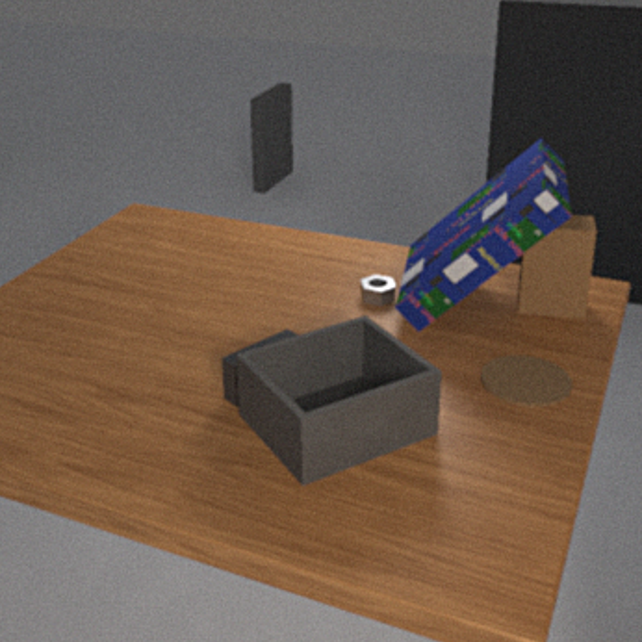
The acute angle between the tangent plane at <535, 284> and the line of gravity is 0°.
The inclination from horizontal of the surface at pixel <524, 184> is 45°.
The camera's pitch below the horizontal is 29°.
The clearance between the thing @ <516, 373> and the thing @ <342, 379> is 8.8 cm.
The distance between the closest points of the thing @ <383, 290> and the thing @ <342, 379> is 15.2 cm.
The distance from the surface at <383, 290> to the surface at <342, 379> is 18.4 cm.
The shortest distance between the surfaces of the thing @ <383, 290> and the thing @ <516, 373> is 17.0 cm.
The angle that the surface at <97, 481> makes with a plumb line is 90°.
